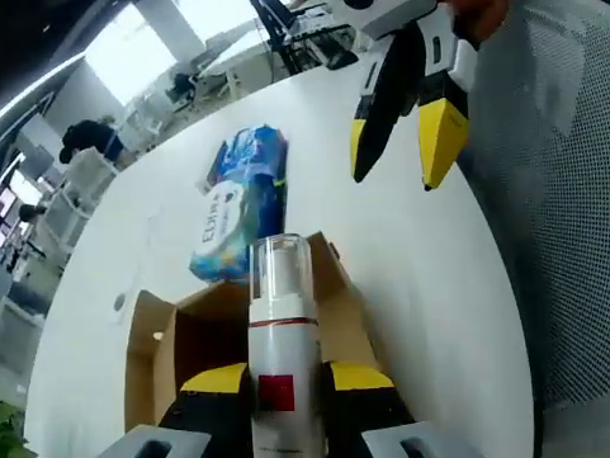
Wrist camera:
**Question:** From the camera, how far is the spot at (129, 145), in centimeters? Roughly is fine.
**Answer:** It's roughly 325cm from the lens.

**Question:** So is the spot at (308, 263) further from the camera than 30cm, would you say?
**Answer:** nope

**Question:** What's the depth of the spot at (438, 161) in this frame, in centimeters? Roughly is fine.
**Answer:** Approximately 13cm.

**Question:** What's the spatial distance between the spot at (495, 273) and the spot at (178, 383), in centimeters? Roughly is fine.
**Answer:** Around 30cm.

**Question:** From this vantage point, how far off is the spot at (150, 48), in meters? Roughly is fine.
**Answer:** Somewhere near 3.68m.

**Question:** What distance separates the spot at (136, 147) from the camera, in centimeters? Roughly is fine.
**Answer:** The depth is 328cm.

